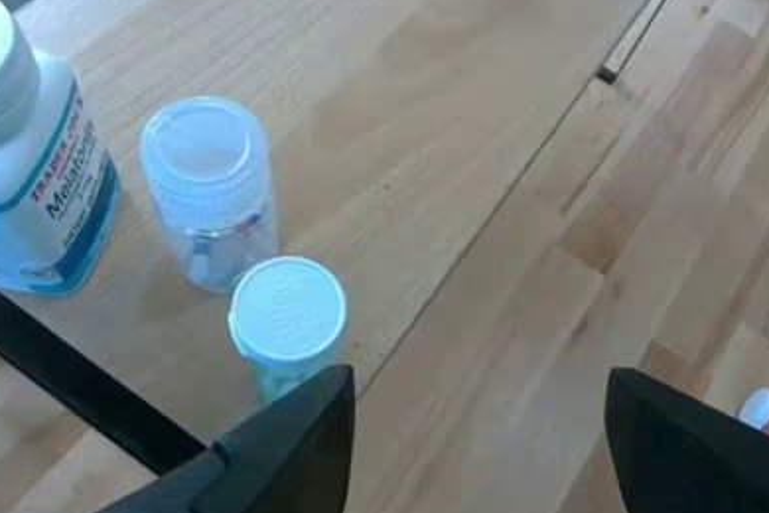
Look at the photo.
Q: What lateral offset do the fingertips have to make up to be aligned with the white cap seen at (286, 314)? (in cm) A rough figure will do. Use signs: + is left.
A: +4
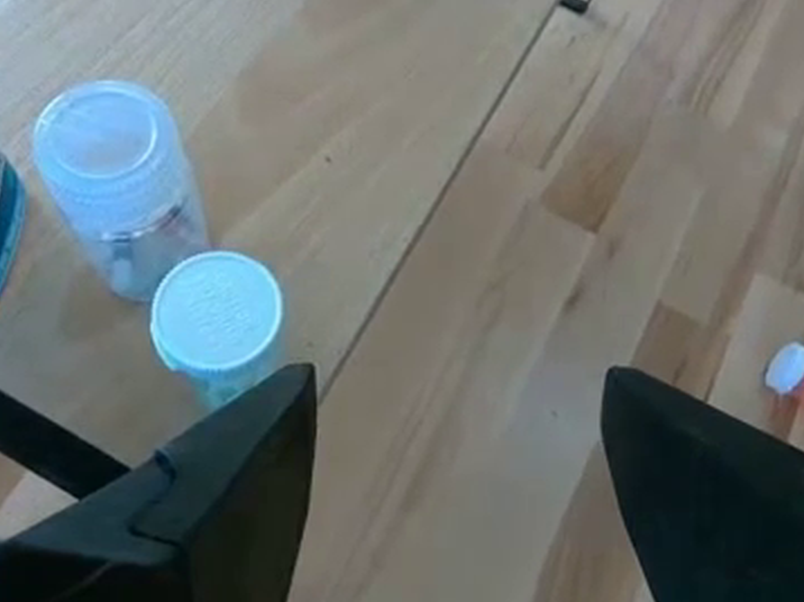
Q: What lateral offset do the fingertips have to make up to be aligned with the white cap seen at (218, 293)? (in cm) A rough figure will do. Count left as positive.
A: +5
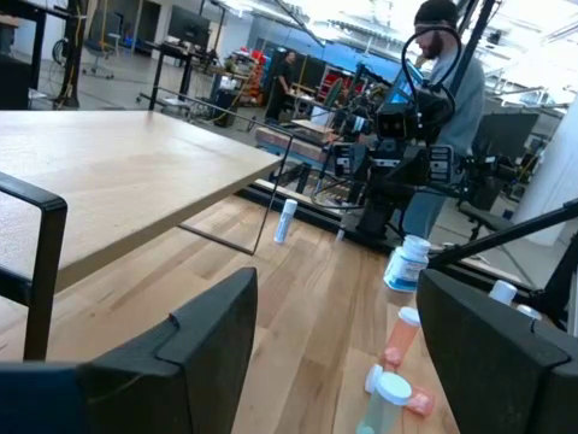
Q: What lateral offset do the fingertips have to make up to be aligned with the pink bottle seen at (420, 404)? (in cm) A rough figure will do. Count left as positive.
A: -9
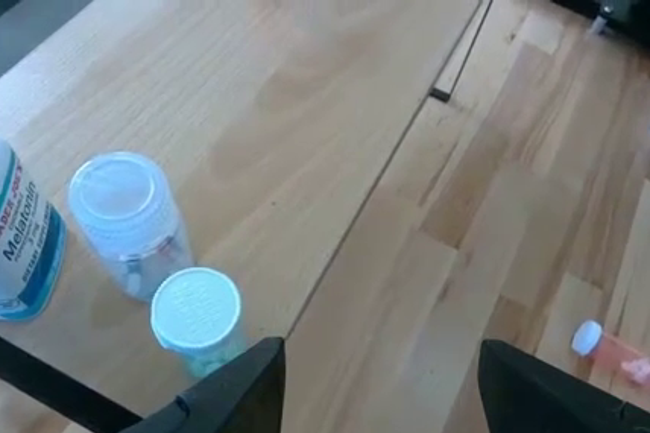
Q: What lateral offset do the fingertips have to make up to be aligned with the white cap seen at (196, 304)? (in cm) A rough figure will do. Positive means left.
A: +6
